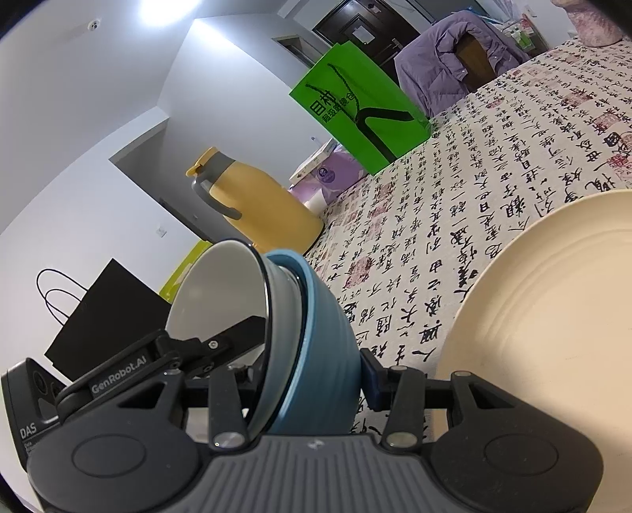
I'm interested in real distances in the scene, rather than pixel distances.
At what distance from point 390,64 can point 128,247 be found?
14.404ft

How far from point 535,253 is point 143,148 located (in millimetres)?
4457

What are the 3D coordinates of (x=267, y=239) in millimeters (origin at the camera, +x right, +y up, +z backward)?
(-106, 99, -630)

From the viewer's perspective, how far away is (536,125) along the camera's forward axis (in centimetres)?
26.3

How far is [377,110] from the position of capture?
52.4cm

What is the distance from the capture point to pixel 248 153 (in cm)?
309.5

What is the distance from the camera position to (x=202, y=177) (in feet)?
1.84

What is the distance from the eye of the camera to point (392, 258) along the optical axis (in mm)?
360

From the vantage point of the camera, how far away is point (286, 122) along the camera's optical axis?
2.69 metres

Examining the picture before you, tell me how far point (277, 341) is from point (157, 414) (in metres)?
0.05

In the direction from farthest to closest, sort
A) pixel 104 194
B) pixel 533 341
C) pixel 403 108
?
pixel 104 194
pixel 403 108
pixel 533 341

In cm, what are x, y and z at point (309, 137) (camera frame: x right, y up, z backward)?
(-6.8, 151.4, -276.0)

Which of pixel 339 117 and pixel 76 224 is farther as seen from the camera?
pixel 76 224

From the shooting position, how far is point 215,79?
2.46m

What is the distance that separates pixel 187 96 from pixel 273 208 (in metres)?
3.25

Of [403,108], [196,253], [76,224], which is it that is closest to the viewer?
[403,108]

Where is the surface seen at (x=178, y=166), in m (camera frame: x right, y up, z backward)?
(-1.914, 1.649, -3.526)

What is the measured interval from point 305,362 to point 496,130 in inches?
17.71

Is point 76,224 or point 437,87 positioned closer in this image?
point 437,87

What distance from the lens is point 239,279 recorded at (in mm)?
165

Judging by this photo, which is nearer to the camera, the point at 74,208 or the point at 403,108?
the point at 403,108

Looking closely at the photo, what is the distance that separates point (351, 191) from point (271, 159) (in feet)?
8.93

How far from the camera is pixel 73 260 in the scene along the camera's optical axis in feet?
6.39
